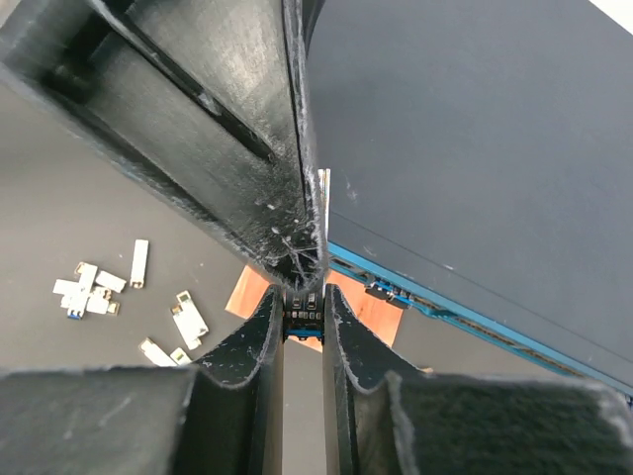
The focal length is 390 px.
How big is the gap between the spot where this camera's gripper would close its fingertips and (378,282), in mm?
81

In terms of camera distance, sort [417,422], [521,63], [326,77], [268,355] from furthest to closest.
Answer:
[521,63] → [326,77] → [268,355] → [417,422]

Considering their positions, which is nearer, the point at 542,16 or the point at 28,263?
the point at 542,16

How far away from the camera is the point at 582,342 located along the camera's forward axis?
0.251 metres

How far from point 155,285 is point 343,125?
1.094 ft

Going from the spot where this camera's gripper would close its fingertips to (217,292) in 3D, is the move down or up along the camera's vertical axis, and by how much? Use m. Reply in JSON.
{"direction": "down", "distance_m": 0.043}

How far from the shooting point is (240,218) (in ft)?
0.323

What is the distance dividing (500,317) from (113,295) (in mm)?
401

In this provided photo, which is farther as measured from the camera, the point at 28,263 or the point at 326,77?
the point at 28,263

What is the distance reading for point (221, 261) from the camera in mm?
486

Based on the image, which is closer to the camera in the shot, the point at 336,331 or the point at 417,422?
the point at 417,422

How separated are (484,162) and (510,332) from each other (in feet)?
0.356

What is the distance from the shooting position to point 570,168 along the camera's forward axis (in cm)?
27.7

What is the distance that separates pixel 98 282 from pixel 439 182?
1.260ft

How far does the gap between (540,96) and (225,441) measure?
0.327 meters

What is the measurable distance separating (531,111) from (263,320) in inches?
10.40

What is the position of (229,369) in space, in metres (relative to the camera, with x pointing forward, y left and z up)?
(0.072, 0.016, -0.024)

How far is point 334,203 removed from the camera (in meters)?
0.211

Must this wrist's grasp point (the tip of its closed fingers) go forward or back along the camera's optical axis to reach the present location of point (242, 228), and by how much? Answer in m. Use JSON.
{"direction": "back", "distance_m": 0.050}

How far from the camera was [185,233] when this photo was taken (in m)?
0.480

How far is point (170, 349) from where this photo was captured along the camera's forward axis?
0.444 m

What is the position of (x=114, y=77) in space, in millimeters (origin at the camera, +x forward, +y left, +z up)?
(87, 46, 37)

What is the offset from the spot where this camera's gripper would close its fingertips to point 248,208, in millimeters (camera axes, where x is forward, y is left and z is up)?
(-51, 13, 28)

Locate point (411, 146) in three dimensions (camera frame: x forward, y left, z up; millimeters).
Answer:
(234, -58, 57)

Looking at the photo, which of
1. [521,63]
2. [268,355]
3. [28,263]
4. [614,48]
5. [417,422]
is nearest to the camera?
[417,422]

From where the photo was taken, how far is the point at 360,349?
3.50 inches

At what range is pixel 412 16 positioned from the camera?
0.255 meters
